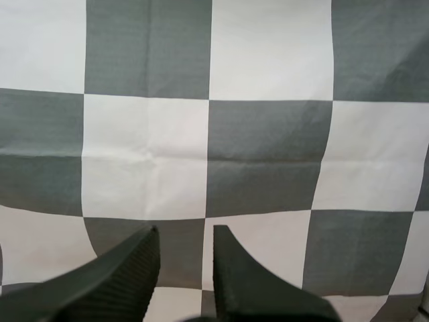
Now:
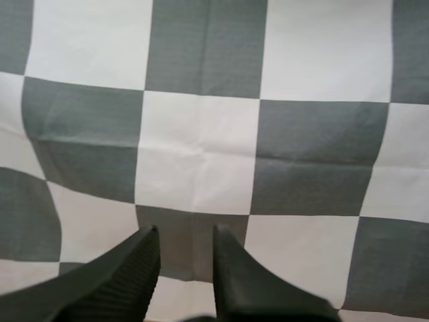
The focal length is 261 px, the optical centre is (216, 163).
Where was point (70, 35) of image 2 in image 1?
out of view
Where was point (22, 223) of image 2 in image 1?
out of view
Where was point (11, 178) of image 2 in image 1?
out of view
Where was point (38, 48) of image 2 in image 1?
out of view
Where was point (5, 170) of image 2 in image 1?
out of view
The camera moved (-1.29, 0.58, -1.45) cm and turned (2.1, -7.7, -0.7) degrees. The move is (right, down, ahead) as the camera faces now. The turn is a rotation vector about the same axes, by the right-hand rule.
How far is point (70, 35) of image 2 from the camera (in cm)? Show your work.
Same point in image 1: out of view, so can't triangulate
Depth by eye ≈ 33.3 cm
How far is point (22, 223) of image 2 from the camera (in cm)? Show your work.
Same point in image 1: out of view, so can't triangulate
Depth by eye ≈ 39.3 cm
